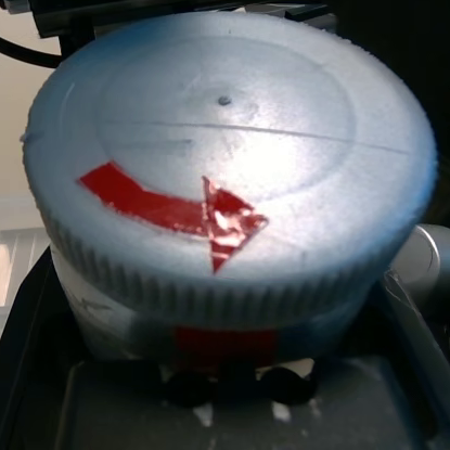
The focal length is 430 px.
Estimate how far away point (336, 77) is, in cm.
7.0
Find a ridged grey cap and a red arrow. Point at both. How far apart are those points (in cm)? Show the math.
Ridged grey cap: at (264, 108), depth ≈ 6.7 cm
Red arrow: at (225, 219), depth ≈ 5.5 cm
Gap across the image ≈ 1.8 cm
Depth gap = 6.7 - 5.5 = 1.2 cm
Straight-line distance = √(gap across the image² + depth gap²) = √(1.8² + 1.2²) = 2.2 cm
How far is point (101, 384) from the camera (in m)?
0.065
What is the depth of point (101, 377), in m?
0.066
